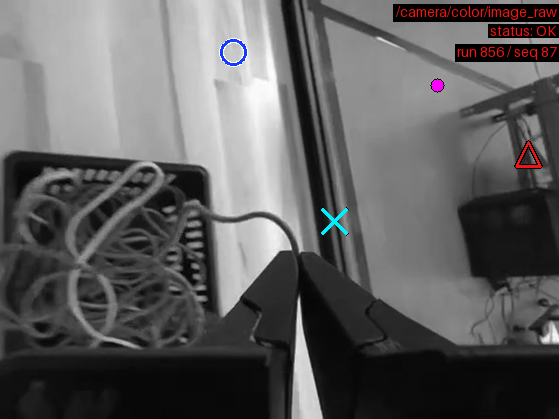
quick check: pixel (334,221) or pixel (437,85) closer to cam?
pixel (334,221)

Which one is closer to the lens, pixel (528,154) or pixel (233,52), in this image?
pixel (233,52)

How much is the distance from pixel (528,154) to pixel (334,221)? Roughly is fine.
3.00m

